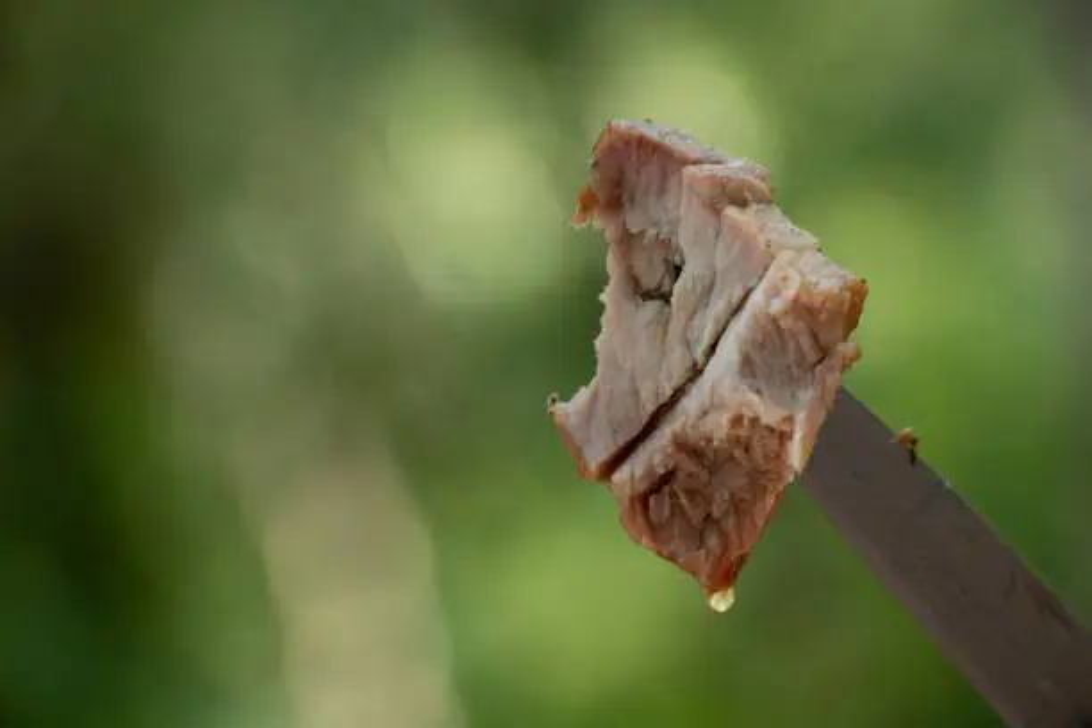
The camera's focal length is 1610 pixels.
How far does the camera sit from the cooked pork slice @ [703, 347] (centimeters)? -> It's about 20.8 cm away.
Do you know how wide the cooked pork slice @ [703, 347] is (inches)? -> Roughly 1.3 in.
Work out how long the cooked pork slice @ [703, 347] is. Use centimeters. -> Best guess, 6.0 cm.
